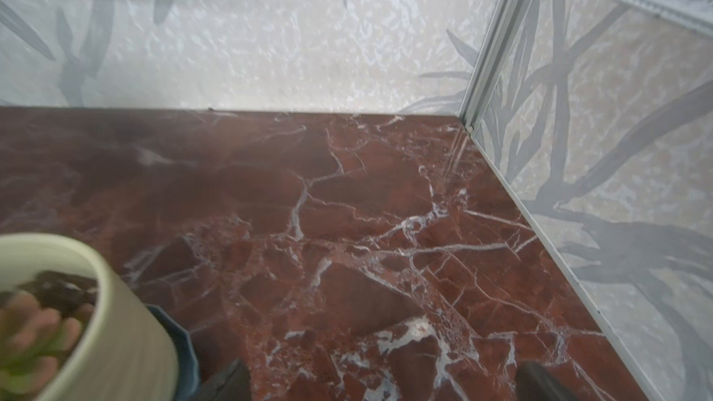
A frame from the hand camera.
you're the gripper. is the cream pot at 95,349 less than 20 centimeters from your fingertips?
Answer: yes
